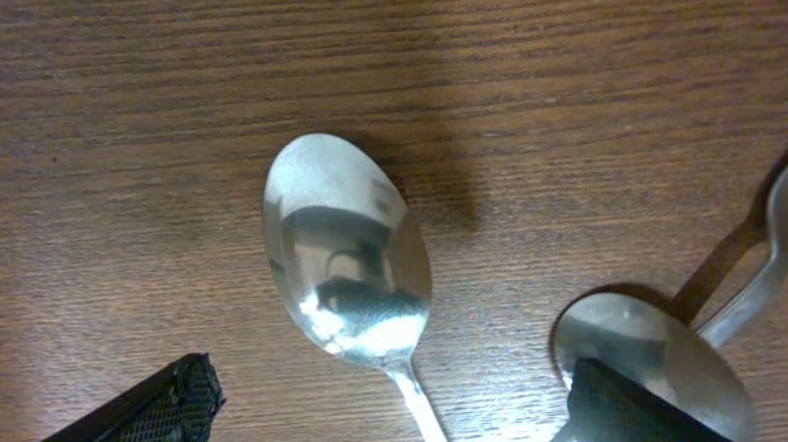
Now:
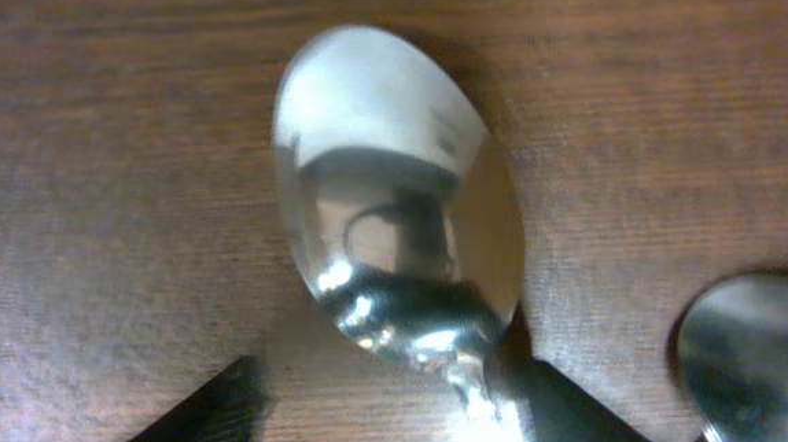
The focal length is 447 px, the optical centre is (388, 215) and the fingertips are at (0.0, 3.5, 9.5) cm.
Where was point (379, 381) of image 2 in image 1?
[344, 376]
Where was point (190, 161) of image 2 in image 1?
[205, 225]
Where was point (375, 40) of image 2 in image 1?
[331, 146]
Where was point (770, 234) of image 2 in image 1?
[610, 264]
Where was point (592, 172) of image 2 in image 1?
[485, 224]
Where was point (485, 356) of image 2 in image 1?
[411, 355]
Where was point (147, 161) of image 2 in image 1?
[175, 226]
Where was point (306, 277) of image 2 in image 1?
[287, 303]
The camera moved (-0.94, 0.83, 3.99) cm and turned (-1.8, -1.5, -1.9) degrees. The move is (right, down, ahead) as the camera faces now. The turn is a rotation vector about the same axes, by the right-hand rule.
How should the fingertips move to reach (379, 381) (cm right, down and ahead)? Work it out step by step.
Same point in image 1: (344, 376)
Lens distortion: small
Corrected for the turn = (344, 376) rotated by (1.8, 1.5, 1.9) degrees = (351, 359)
Shift in x = 351 − 379 = -28 px
Pixels from centre = 351 − 388 = -37 px
Depth = (focal length × move right − pixels from centre × move ahead) ÷ shift = (447 × (-0.94) − (-37) × 3.99) ÷ (-28) = (-420.18 − (-147.63)) ÷ (-28) = -272.55 ÷ (-28) = 9.7 cm
Right of the camera = (x − centre x) × depth ÷ focal length = (379 − 388) × 9.7 ÷ 447 = -0.2 cm
Down from the camera = (y − centre y) × depth ÷ focal length = (381 − 215) × 9.7 ÷ 447 = 3.6 cm
Offset = (right, down, depth) − fingertips = (-0.2, 3.6, 9.7) − (0.0, 3.5, 9.5) = (-0.2, 0.1, 0.2) cm
Between the fingers? yes
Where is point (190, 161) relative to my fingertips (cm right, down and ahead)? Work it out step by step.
Same point in image 1: (205, 225)
Lens distortion: small
Corrected for the turn = (205, 225) rotated by (1.8, 1.5, 1.9) degrees = (219, 205)
Shift in y = 205 − 161 = 44 px
Pixels from centre = 205 − 215 = -10 px
Depth = (focal length × move down − pixels from centre × move ahead) ÷ shift = (447 × 0.83 − (-10) × 3.99) ÷ 44 = (371.01 − (-39.9)) ÷ 44 = 410.91 ÷ 44 = 9.3 cm
Right of the camera = (x − centre x) × depth ÷ focal length = (190 − 388) × 9.3 ÷ 447 = -4.1 cm
Down from the camera = (y − centre y) × depth ÷ focal length = (161 − 215) × 9.3 ÷ 447 = -1.1 cm
Offset = (right, down, depth) − fingertips = (-4.1, -1.1, 9.3) − (0.0, 3.5, 9.5) = (-4.1, -4.6, -0.2) cm
Between the fingers? no
